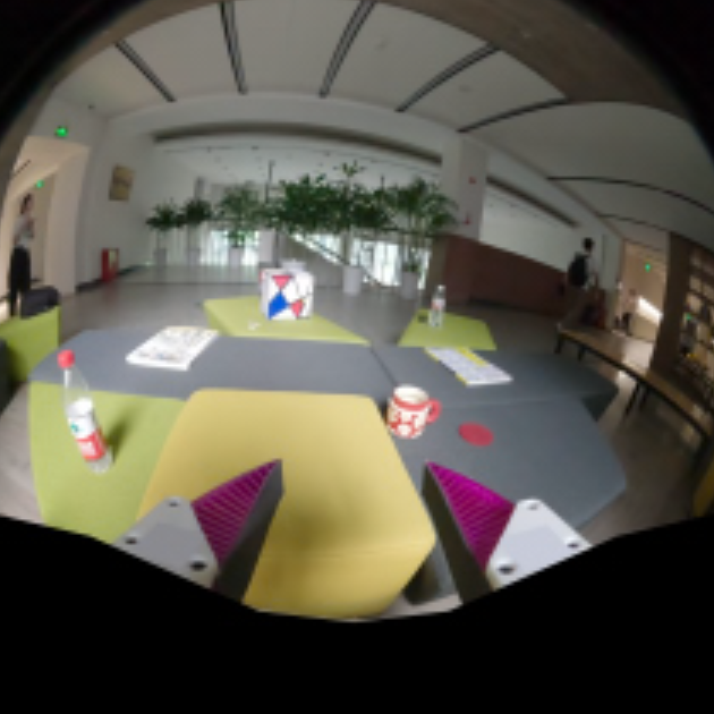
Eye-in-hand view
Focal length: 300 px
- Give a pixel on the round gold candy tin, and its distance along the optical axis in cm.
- No round gold candy tin in this image.
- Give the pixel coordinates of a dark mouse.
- No dark mouse in view.
- Locate any bench with one point.
- (552, 443)
- Estimate the camera's range to the spot at pixel (440, 137). Answer in cm.
- 409 cm.
- What is the true 3D distance from the small red-and-white patterned cup at pixel (413, 409) to the spot at pixel (396, 447), in cm?
- 9 cm.
